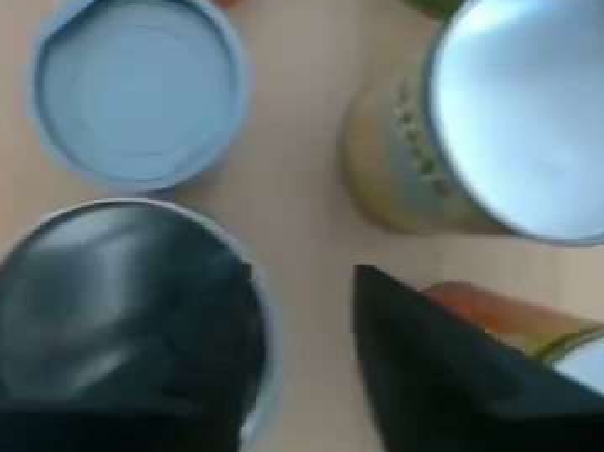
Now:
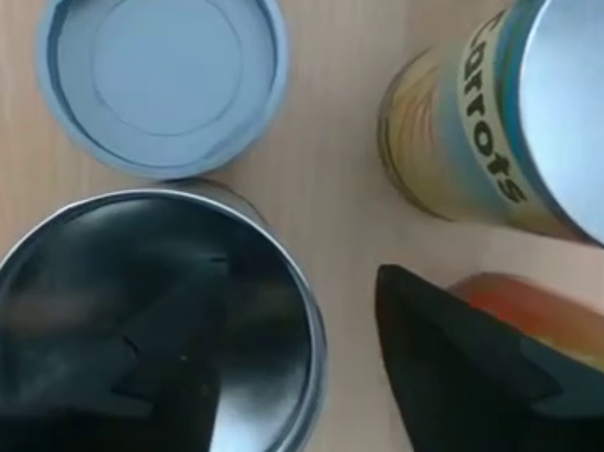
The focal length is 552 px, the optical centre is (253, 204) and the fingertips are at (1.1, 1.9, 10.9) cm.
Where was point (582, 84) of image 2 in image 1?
[494, 94]
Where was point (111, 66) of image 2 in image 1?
[93, 94]
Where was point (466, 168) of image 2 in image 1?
[404, 175]
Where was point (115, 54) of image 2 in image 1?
[95, 84]
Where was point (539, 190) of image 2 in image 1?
[460, 184]
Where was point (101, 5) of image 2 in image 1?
[84, 43]
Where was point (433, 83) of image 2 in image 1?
[380, 106]
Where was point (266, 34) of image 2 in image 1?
[225, 63]
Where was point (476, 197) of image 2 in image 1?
[416, 201]
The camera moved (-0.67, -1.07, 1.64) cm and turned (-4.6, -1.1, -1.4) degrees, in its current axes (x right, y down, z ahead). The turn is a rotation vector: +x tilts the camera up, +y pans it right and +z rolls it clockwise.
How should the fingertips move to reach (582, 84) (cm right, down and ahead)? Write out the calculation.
In image 1: (494, 94)
Lens distortion: small
Without the rotation = (494, 94) rotated by (4.6, 1.1, 1.4) degrees = (515, 52)
Shift in x = 515 - 582 = -67 px
Pixels from centre = 515 - 253 = 262 px
Depth = (focal length * move right - pixels from centre * move ahead) / shift = (552 * (-0.67) - 262 * 1.64) / (-67) = (-369.84 - 429.68) / (-67) = -799.52 / (-67) = 11.9 cm
Right of the camera = (x - centre x) * depth / focal length = (582 - 253) * 11.9 / 552 = 7.1 cm
Down from the camera = (y - centre y) * depth / focal length = (84 - 204) * 11.9 / 552 = -2.6 cm
Offset = (right, down, depth) - fingertips = (7.1, -2.6, 11.9) - (1.1, 1.9, 10.9) = (6.0, -4.5, 1.0) cm
If I closed now, would that point be between the fingertips? no
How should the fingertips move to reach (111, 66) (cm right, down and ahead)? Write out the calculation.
In image 1: (93, 94)
Lens distortion: small
Without the rotation = (93, 94) rotated by (4.6, 1.1, 1.4) degrees = (105, 44)
Shift in y = 44 - 66 = -22 px
Pixels from centre = 44 - 204 = -160 px
Depth = (focal length * move down - pixels from centre * move ahead) / shift = (552 * (-1.07) - (-160) * 1.64) / (-22) = (-590.64 - (-262.4)) / (-22) = -328.24 / (-22) = 14.9 cm
Right of the camera = (x - centre x) * depth / focal length = (111 - 253) * 14.9 / 552 = -3.8 cm
Down from the camera = (y - centre y) * depth / focal length = (66 - 204) * 14.9 / 552 = -3.7 cm
Offset = (right, down, depth) - fingertips = (-3.8, -3.7, 14.9) - (1.1, 1.9, 10.9) = (-4.9, -5.6, 4.0) cm
If I closed now, would that point be between the fingertips? no
